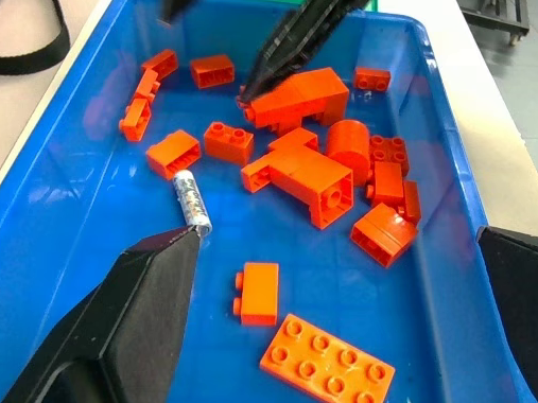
The small orange block at (305, 356) has a width of 1.1 inches.
The long orange block at (256, 305) has a width of 0.7 inches.
The distance from the silvery battery at (190, 197) to the blue bin at (79, 197) is 2.4 inches.
The distance from the camera to the silvery battery is 9.7 inches.
Going by longest dimension, the larger of the long orange block at (256, 305) and the small orange block at (305, 356) is the small orange block.
In this image, the depth of the rounded orange block at (347, 149) is roughly 10.2 inches.
Of the small orange block at (305, 356) and the blue bin, the camera is closer to the small orange block.
The 3D distance between the long orange block at (256, 305) and the small orange block at (305, 356) comes to 1.3 inches.
